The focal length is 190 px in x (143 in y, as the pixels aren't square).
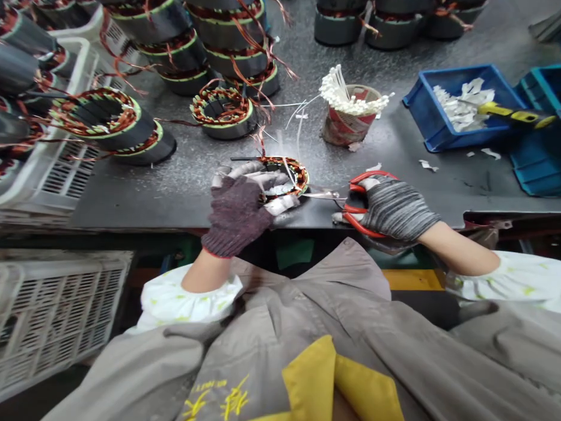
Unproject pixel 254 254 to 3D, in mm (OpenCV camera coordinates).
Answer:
(-105, 238, 792)

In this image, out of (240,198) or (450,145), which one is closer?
(240,198)

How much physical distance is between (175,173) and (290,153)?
0.24 m

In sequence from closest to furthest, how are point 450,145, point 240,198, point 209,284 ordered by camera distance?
point 240,198 → point 209,284 → point 450,145

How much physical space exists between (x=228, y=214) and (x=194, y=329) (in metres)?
0.18

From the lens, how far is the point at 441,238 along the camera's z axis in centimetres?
24.5

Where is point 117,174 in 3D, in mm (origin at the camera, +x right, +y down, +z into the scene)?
(-333, -96, 407)

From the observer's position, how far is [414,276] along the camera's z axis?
3.103ft

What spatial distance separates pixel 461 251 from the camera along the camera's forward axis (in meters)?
0.24

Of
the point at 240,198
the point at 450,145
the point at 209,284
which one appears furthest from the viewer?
the point at 450,145

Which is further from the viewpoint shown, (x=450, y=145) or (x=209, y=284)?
(x=450, y=145)

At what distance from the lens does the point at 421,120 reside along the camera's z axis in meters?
0.37

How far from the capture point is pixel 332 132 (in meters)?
0.35

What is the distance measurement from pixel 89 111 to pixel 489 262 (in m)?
0.69

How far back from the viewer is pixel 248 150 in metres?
0.40

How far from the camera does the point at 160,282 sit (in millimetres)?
289

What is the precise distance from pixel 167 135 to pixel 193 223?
26.9 cm

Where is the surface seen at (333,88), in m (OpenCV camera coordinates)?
(0.076, -0.233, 0.269)

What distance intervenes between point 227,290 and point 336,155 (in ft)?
1.20

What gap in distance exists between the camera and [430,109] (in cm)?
34.1

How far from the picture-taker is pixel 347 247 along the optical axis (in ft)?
1.71

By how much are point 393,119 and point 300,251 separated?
1.955 feet
